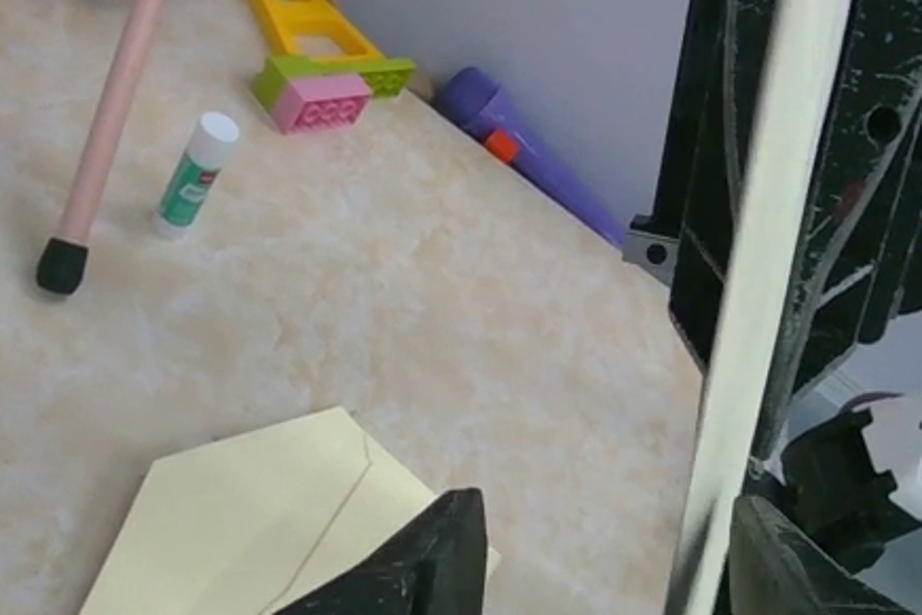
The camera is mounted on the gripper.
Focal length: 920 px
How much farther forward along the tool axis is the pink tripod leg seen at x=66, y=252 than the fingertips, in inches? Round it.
Approximately 10in
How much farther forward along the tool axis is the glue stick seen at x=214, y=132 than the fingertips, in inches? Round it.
Approximately 13in
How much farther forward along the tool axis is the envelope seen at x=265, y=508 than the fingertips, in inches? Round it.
Approximately 7in
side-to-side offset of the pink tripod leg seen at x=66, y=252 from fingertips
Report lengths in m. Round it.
0.26m to the left
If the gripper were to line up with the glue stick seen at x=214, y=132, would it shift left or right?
Left
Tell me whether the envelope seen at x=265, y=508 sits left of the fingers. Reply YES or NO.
YES
